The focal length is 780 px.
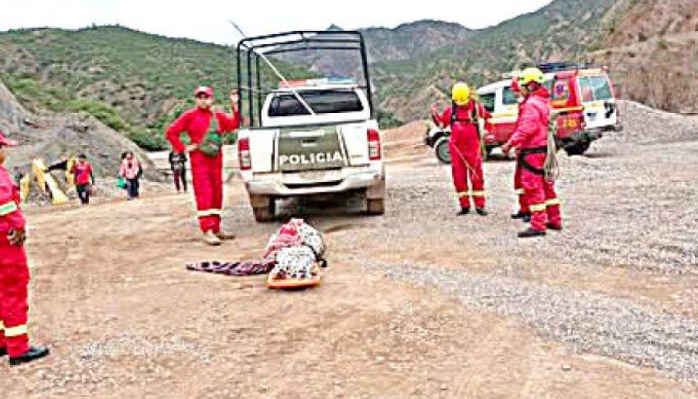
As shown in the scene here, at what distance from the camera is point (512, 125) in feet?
64.0

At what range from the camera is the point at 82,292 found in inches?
287

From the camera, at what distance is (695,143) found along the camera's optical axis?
783 inches

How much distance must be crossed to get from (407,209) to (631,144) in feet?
47.1

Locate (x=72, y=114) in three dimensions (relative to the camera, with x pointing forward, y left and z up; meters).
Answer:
(30.26, 10.62, 3.27)

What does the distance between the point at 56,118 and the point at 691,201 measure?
83.6 ft

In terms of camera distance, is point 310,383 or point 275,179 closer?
point 310,383

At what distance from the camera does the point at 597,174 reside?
558 inches

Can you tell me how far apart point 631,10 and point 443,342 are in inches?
1921

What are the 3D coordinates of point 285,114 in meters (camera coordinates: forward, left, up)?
(11.01, 0.90, 1.20)

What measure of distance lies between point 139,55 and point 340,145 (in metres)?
73.3

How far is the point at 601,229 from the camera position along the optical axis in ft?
28.3

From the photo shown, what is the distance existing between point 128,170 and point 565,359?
15.8m

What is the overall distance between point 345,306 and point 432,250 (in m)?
2.33

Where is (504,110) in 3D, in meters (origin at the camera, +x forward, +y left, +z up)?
(19.52, -3.91, 2.24)

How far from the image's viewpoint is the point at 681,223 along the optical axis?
334 inches

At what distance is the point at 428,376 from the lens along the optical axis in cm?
437

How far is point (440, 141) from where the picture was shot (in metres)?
21.3

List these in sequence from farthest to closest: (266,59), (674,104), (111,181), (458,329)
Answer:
(674,104)
(111,181)
(266,59)
(458,329)

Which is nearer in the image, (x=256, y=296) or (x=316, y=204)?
(x=256, y=296)

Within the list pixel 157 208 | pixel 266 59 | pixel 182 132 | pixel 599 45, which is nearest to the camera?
pixel 182 132

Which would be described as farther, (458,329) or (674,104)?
(674,104)

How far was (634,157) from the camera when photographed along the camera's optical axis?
1768 cm
